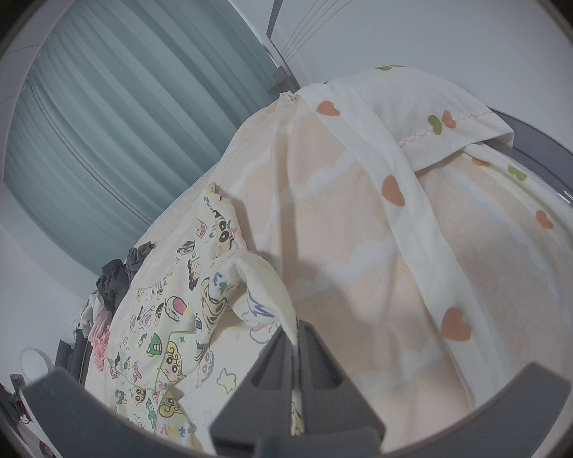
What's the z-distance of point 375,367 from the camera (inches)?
About 3.1 inches.

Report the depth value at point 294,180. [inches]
About 6.0 inches.

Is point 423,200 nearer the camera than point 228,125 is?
Yes.

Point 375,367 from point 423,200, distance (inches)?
About 4.8 inches.

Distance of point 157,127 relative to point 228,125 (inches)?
About 21.9 inches.

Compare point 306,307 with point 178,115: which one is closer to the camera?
Point 306,307.

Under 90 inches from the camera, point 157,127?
Yes.

